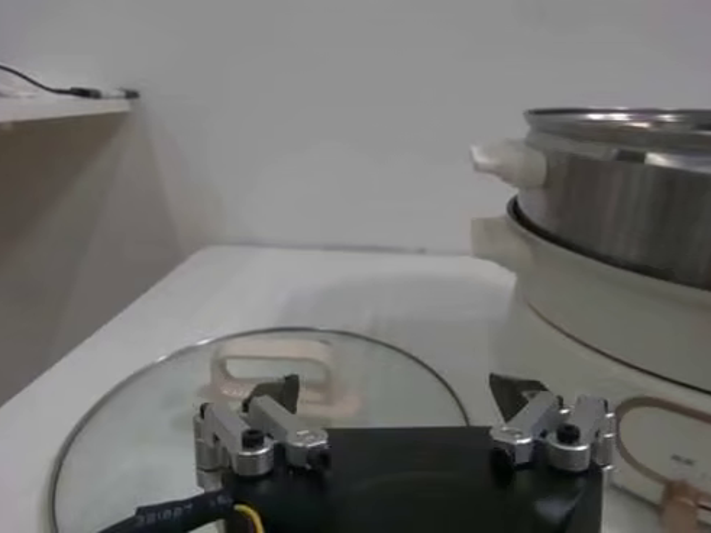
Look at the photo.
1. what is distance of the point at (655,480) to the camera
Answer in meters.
0.263m
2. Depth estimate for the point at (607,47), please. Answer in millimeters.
576mm
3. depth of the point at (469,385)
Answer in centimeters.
39.9cm
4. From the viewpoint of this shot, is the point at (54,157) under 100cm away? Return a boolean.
true
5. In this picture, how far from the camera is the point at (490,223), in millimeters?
373mm
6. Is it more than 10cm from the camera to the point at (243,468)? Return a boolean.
true
